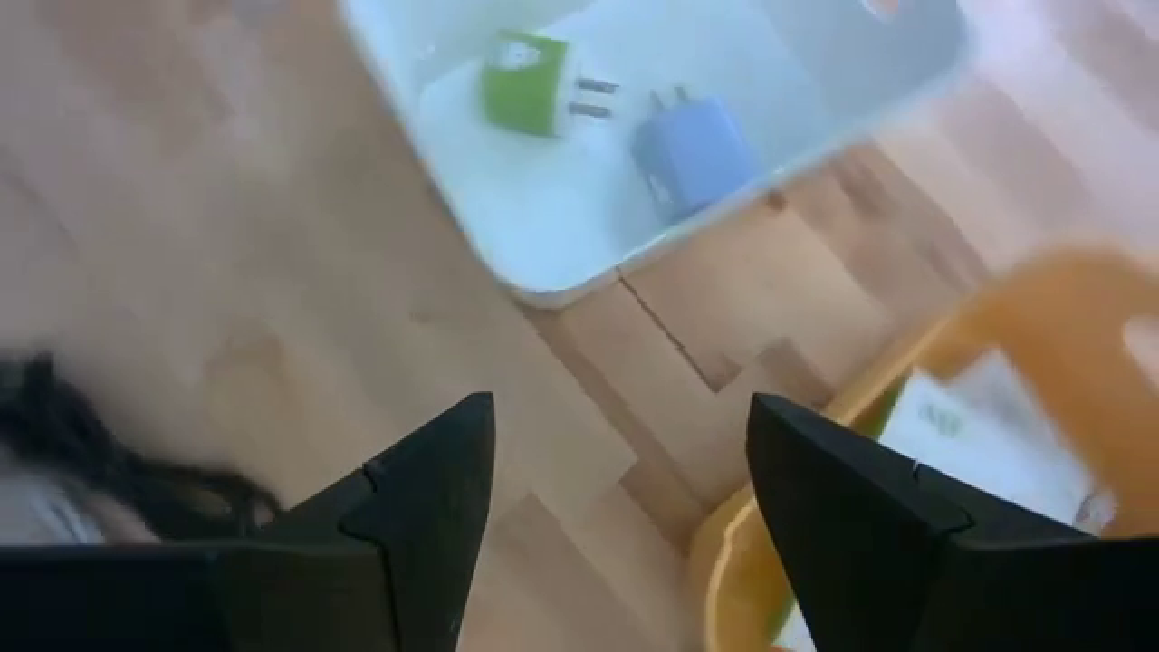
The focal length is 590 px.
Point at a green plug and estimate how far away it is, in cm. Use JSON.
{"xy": [527, 84], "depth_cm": 24.3}
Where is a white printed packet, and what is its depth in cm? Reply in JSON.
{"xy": [987, 426], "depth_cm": 25.0}
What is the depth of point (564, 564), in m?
0.24
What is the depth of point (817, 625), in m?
0.08
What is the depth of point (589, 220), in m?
0.27
